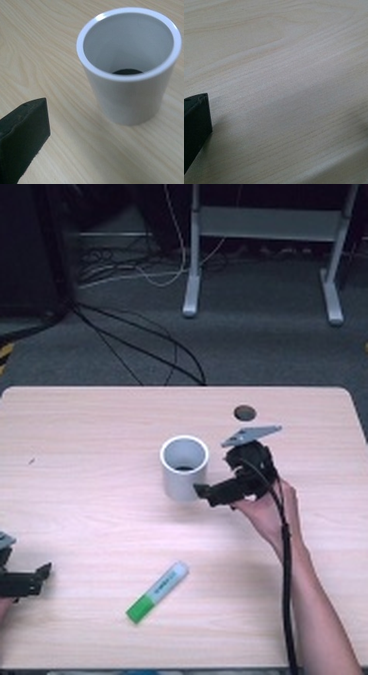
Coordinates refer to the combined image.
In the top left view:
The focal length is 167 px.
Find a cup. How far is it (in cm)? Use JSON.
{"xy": [129, 65], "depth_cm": 20.7}
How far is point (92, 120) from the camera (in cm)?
20.7
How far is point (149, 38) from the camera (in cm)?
17.1
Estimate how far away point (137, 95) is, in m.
0.136
